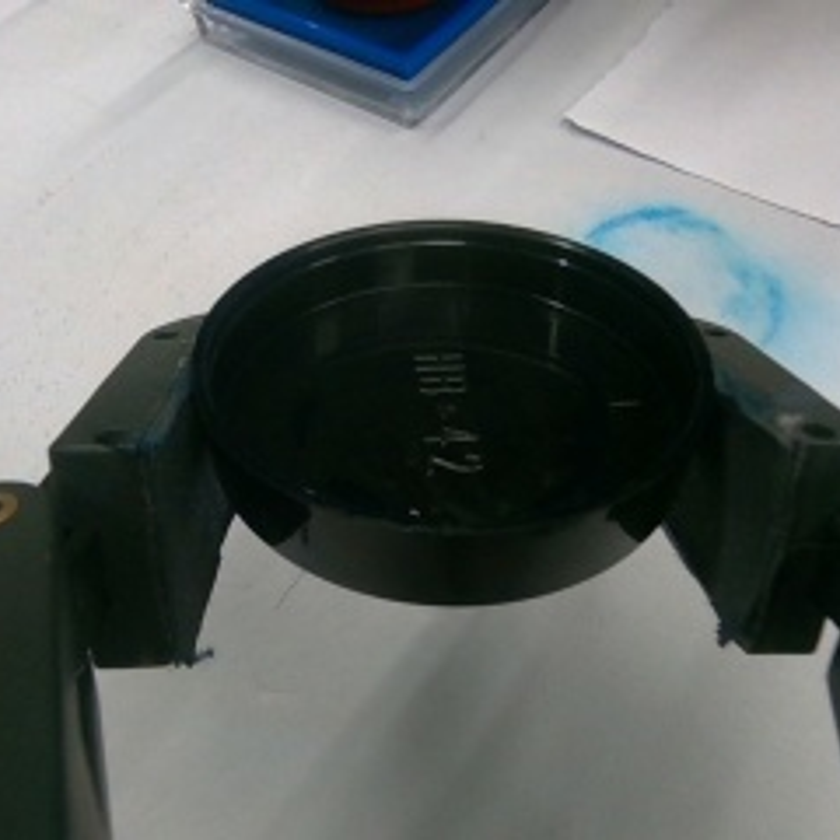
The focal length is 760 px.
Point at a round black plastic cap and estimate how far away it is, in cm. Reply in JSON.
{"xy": [449, 411], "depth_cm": 10.5}
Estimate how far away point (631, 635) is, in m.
0.13
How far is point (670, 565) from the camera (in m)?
0.14
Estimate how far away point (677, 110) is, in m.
0.20
